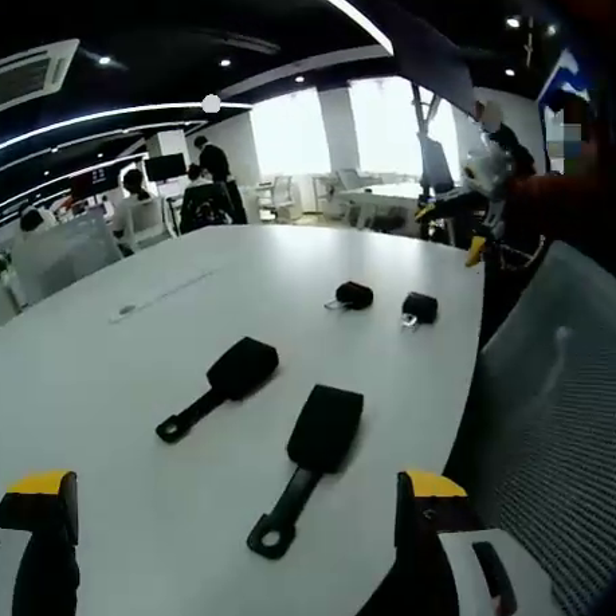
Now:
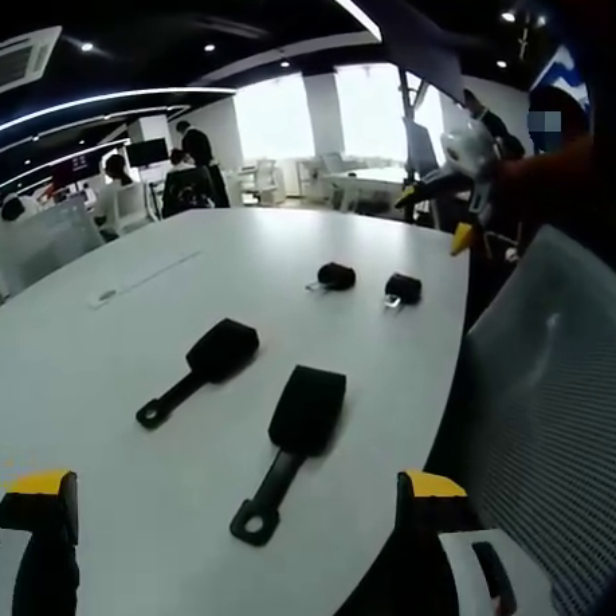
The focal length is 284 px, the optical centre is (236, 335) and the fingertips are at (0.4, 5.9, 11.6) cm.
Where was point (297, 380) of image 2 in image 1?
[315, 399]
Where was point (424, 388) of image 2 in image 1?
[439, 406]
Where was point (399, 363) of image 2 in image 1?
[415, 381]
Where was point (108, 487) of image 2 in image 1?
[124, 498]
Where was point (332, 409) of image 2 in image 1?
[349, 428]
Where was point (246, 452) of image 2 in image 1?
[264, 468]
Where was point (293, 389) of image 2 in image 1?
[311, 408]
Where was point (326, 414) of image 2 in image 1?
[344, 432]
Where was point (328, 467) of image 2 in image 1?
[344, 484]
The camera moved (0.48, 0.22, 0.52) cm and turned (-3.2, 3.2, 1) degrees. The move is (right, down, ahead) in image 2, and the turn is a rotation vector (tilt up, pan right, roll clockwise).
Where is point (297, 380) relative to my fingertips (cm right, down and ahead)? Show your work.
In image 1: (315, 399)
Lens distortion: small
Without the rotation = (315, 399) rotated by (3.2, -3.2, -1) degrees = (298, 381)
Parallax in x = 298 - 297 = 1 px, too small to triangulate
Depth by eye: about 23.8 cm
Right of the camera = (x - centre x) * depth / focal length = (297 - 236) * 23.8 / 284 = 5.1 cm
Down from the camera = (y - centre y) * depth / focal length = (380 - 335) * 23.8 / 284 = 3.8 cm
From the fingertips = (right, down, depth) - fingertips = (5.1, 3.8, 23.8) - (0.4, 5.9, 11.6) = (4.7, -2.1, 12.2) cm
Between the fingers? no
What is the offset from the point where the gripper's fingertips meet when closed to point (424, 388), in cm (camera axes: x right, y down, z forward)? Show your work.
In image 1: (439, 406)
Lens distortion: too large to triangulate
Depth by eye: about 23.0 cm
Right of the camera: about 18.4 cm
Down from the camera: about 5.1 cm
From the fingertips = (right, down, depth) - fingertips = (18.4, 5.1, 23.0) - (0.4, 5.9, 11.6) = (18.0, -0.8, 11.4) cm
Between the fingers? no
